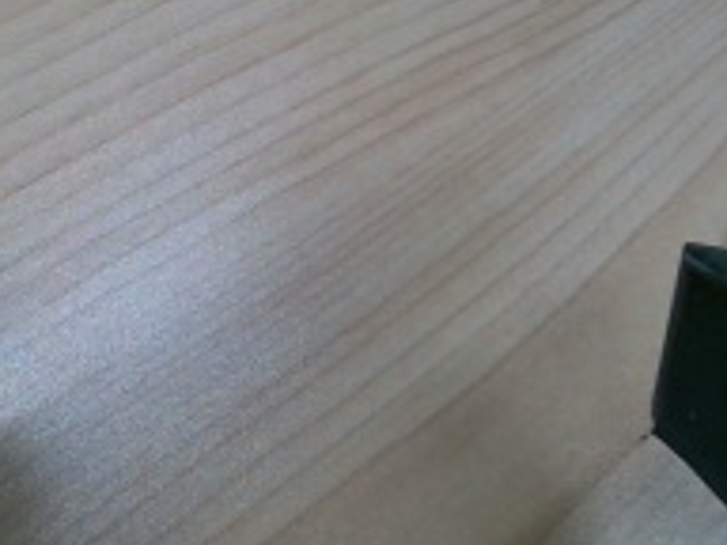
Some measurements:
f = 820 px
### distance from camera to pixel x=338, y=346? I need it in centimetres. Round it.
12 cm.

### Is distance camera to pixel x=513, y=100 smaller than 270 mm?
Yes.

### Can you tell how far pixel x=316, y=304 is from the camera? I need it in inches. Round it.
5 in.

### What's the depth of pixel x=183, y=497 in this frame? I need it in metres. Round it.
0.10 m.

